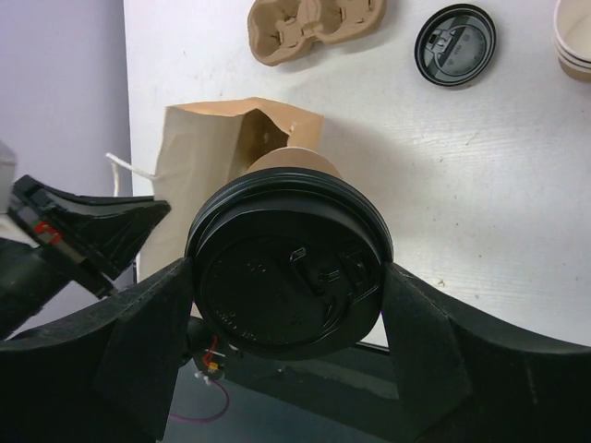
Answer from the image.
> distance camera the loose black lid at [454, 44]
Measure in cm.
44.6 centimetres
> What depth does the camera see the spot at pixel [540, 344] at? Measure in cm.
6.2 centimetres
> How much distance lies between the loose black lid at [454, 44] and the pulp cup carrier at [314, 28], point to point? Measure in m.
0.189 metres
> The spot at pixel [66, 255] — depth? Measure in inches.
10.1 inches
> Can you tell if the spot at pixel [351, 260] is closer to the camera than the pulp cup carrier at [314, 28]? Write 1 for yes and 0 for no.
1
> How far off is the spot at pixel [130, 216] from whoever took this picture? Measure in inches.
12.5 inches
